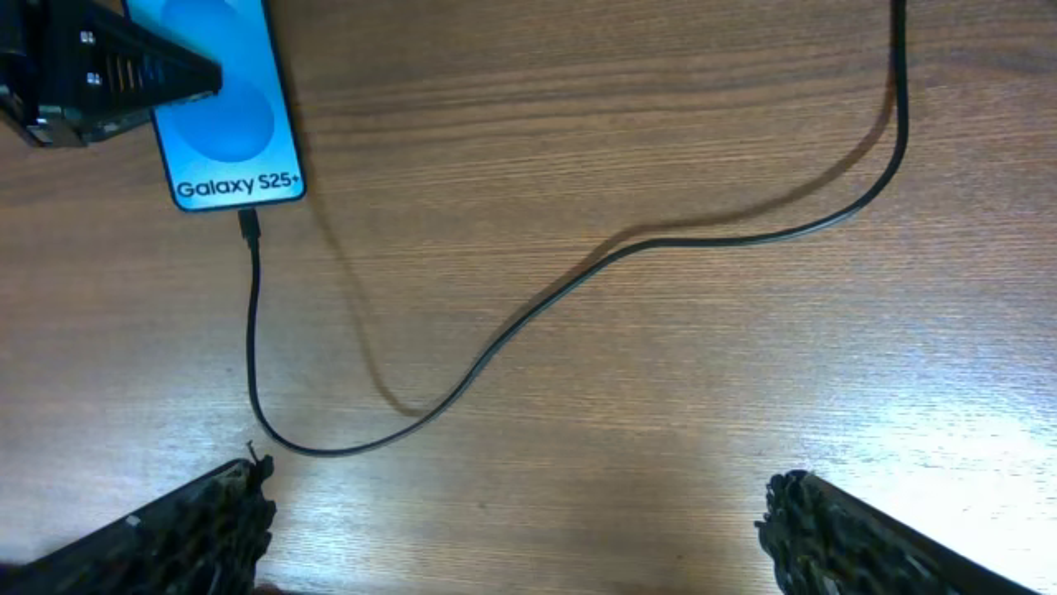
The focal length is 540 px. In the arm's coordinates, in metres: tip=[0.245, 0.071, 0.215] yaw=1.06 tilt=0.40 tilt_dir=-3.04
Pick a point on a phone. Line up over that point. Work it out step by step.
Phone: at (225, 133)
Going straight down, the gripper lands at: (619, 318)
Error right in the image ≈ -0.245 m
Error up in the image ≈ 0.112 m
Image right, in the arm's axes = (cos(yaw), sin(yaw)) = (cos(1.06), sin(1.06)) = (0.489, 0.872)
Image up, in the arm's axes = (-sin(yaw), cos(yaw)) = (-0.872, 0.489)
Move = error right * image right + error up * image up = -0.245 * (0.489, 0.872) + 0.112 * (-0.872, 0.489) = (-0.217, -0.159) m
Target = tip + move = (0.245, 0.071) + (-0.217, -0.159) = (0.028, -0.088) m
Distance to move = sqrt((-0.217)^2 + (-0.159)^2) = 0.269 m
Lined up already (within 0.02 m)? 0.269 >= 0.02, so no
